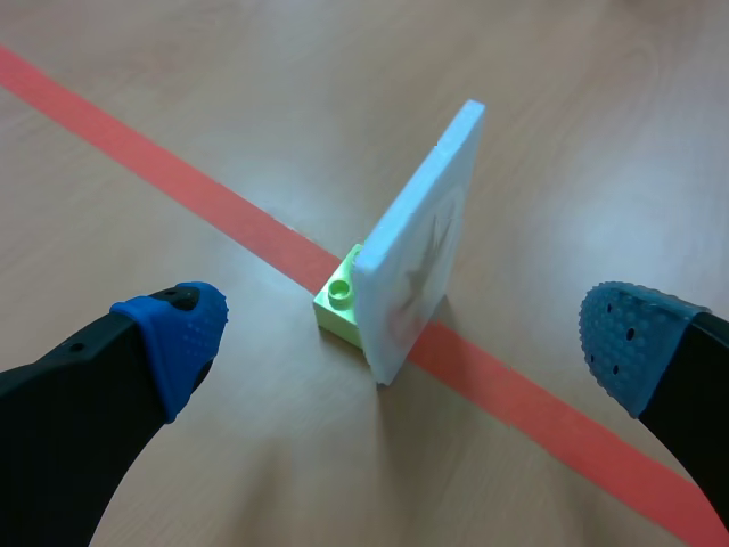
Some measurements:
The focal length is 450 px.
* **the small green brick located at (340, 305) depth from viewpoint (meters):** 0.15
* **the surface at (95, 236) depth from viewpoint (meters):** 0.19
* **the surface at (681, 86) depth from viewpoint (meters):** 0.24
* **the surface at (251, 83) depth from viewpoint (meters):** 0.24
* **the surface at (568, 421) depth from viewpoint (meters):** 0.16
* **the surface at (549, 462) depth from viewpoint (meters):** 0.15
* **the surface at (533, 335) depth from viewpoint (meters):** 0.18
* **the surface at (669, 341) z distance from camera (meters):** 0.08
